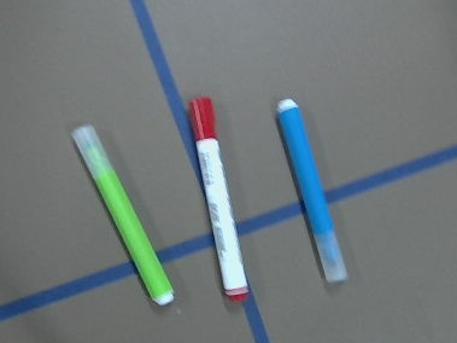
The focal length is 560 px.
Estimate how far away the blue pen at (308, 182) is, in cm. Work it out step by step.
Physical size ≈ 13.7 cm
Opposite edges: (284, 99), (337, 280)
Apparent size = √((337 − 284)² + (280 − 99)²) = 189 px
Depth = focal length × physical size ÷ apparent size = 560 × 13.7 ÷ 189 = 40.6 cm
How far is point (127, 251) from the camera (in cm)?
39.7
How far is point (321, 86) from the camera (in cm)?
42.3
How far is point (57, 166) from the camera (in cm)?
39.6
